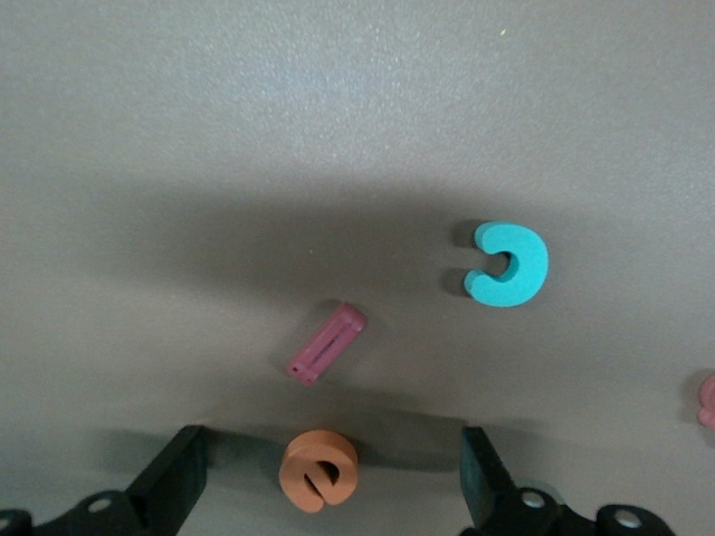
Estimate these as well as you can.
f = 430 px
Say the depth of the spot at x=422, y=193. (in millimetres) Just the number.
124

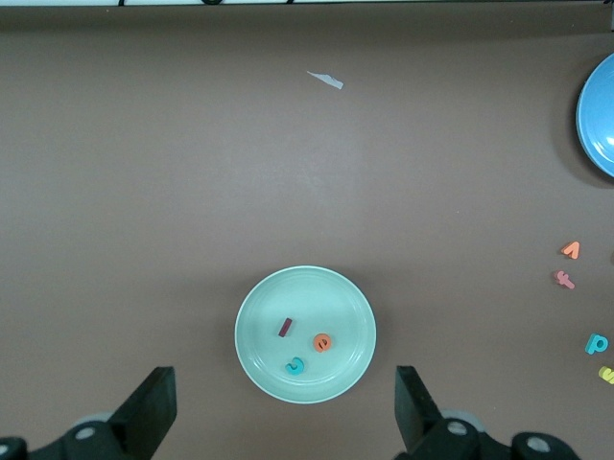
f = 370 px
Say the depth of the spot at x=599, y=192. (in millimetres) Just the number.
546

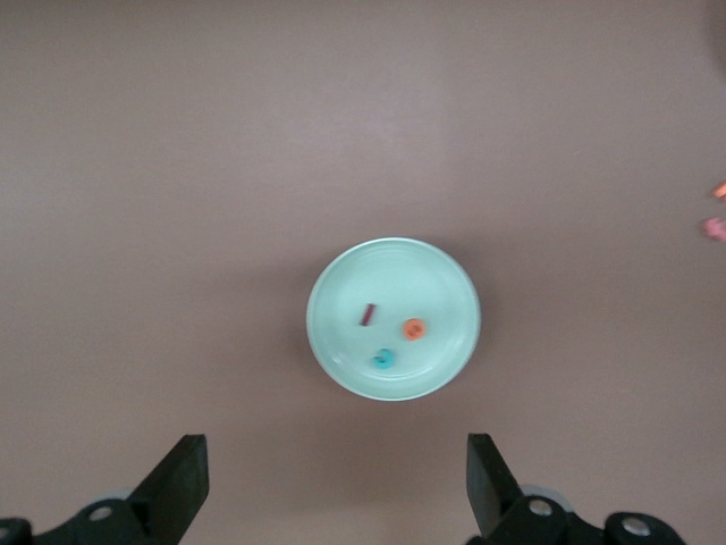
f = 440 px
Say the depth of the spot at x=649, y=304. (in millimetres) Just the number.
528

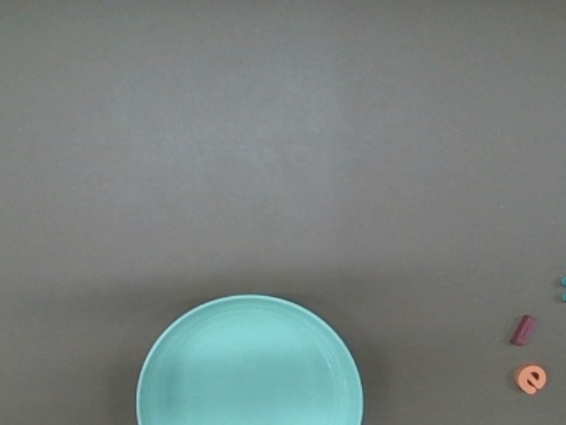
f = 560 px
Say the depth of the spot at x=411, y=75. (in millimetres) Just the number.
498

